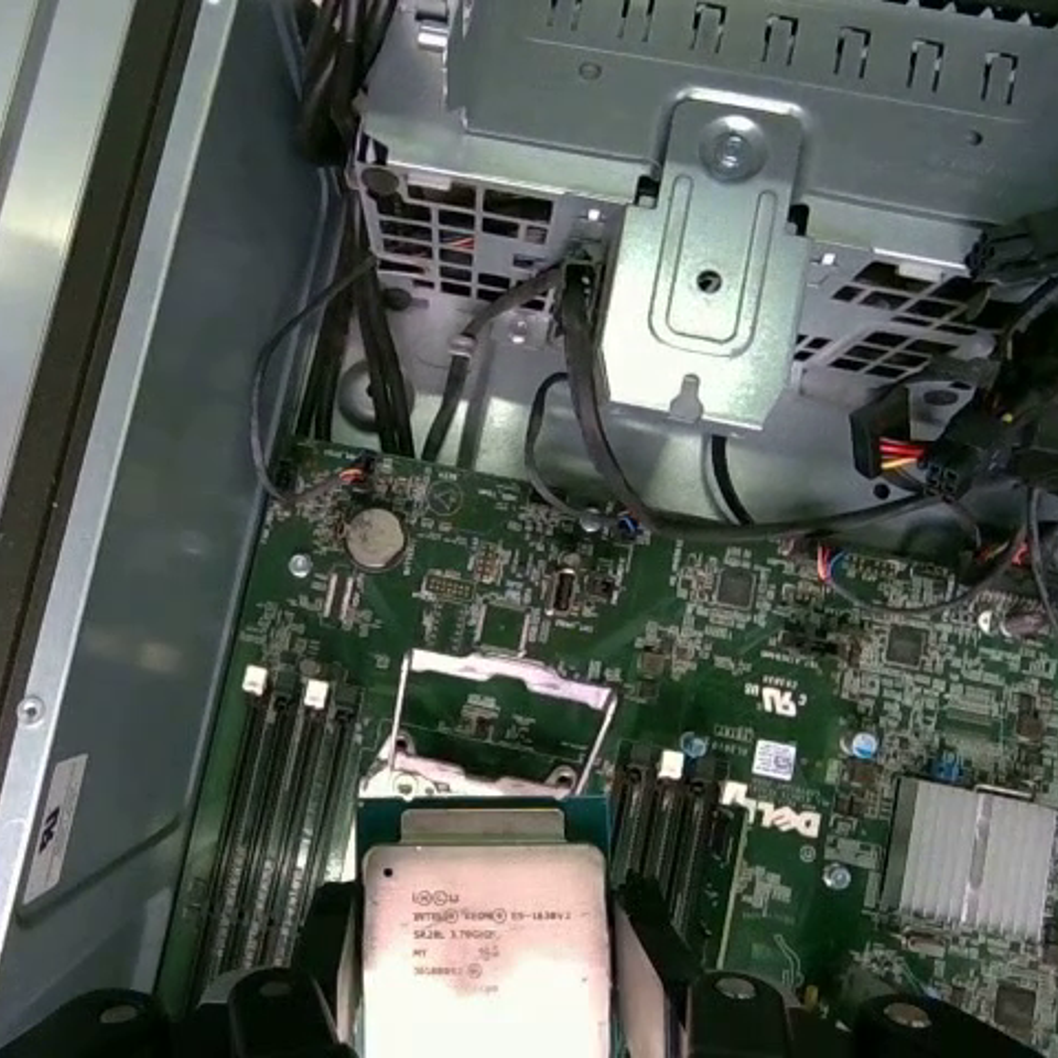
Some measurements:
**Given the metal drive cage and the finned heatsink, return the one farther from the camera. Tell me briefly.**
Farther: the finned heatsink

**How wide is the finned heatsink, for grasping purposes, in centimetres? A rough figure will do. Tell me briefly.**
Best guess: 5 cm.

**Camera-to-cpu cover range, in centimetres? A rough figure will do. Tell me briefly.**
Around 29 cm.

